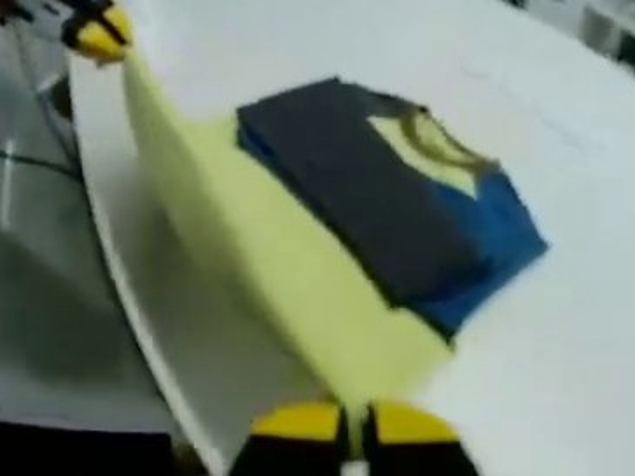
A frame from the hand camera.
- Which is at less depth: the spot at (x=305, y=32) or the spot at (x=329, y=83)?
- The spot at (x=329, y=83) is closer.
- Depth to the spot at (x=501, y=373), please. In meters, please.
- Roughly 0.236 m.
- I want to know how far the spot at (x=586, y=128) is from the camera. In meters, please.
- Maybe 0.452 m.
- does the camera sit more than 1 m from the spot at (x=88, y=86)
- No.
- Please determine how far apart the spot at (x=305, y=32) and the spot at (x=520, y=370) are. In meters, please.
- Around 0.613 m.
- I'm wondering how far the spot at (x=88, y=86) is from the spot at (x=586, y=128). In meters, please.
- I'd say 0.816 m.
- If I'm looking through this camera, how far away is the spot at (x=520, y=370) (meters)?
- 0.237 m, roughly.
